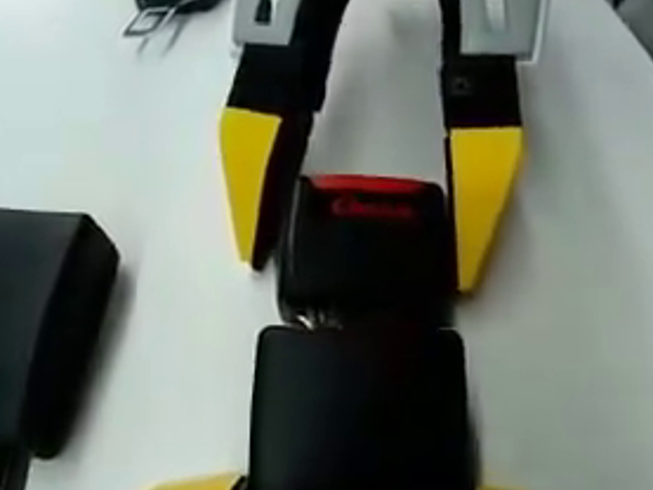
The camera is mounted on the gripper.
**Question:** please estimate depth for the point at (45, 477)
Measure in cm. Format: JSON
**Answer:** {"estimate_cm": 12}

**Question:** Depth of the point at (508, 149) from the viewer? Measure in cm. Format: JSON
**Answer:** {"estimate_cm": 13}

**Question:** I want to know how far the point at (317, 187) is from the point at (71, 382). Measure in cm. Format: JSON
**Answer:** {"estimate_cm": 10}

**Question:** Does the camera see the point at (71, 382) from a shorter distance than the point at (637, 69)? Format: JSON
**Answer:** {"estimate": true}

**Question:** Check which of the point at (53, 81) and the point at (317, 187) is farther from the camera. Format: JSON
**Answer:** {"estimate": "point at (53, 81)"}

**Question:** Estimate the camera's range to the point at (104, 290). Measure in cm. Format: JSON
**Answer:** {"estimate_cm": 15}

